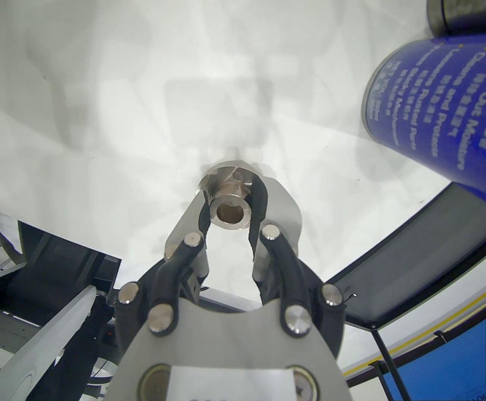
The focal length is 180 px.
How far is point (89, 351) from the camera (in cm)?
83.3
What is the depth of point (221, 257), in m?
0.193
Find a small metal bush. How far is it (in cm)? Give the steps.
Pixel: (228, 217)
Edges: (199, 187), (249, 198)
Size in pixels = √((249 - 199)² + (198 - 187)²) = 51 px
Actual size ≈ 3.8 cm
Distance = focal length · actual size / size in pixels = 180 · 3.8 / 51 = 13.4 cm
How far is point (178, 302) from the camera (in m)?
0.064
